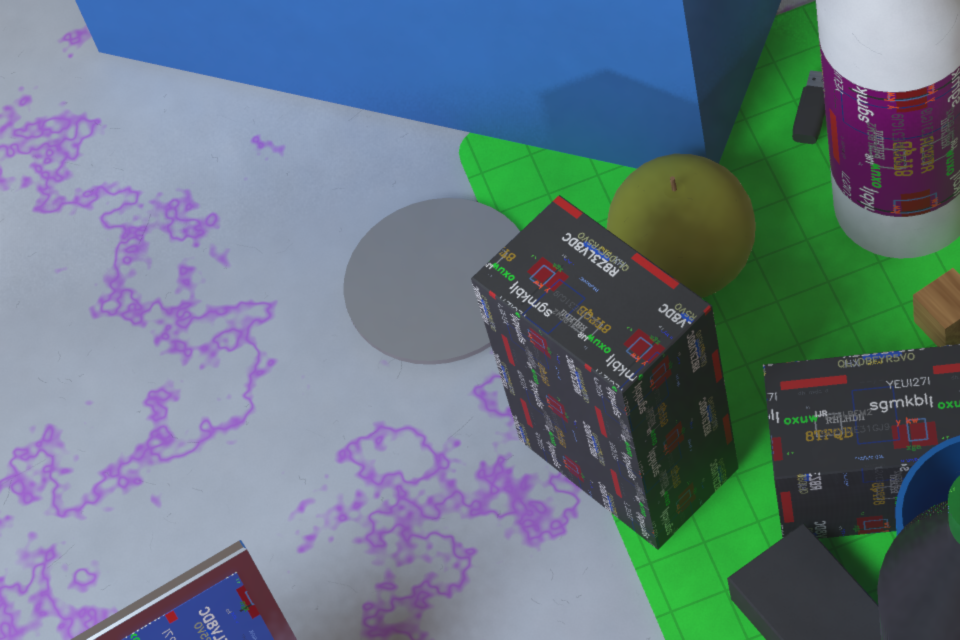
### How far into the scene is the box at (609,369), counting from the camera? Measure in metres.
Around 1.24m

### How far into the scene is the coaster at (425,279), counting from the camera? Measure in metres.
Around 1.47m

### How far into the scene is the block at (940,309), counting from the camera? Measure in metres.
Around 1.39m

